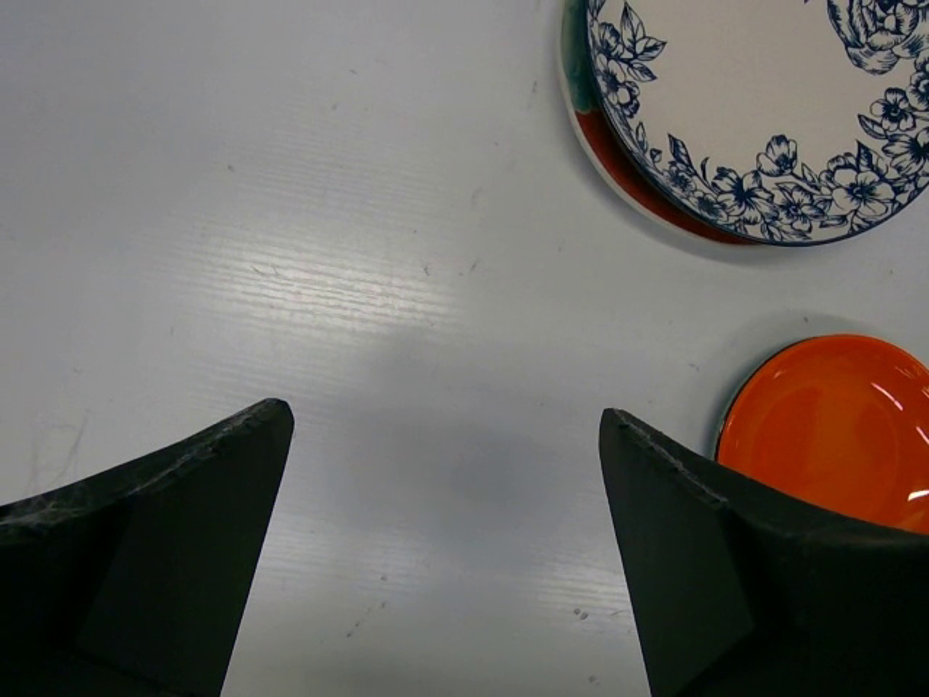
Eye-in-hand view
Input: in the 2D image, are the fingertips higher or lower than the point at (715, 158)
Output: lower
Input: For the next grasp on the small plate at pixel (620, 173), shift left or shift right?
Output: right
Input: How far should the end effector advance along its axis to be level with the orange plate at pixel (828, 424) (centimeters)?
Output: 10.3 cm
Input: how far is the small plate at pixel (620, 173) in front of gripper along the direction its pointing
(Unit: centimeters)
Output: 18.0 cm
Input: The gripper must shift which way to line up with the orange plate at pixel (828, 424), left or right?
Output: right
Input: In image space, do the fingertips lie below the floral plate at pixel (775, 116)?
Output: yes
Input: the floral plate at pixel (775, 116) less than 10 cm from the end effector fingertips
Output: no
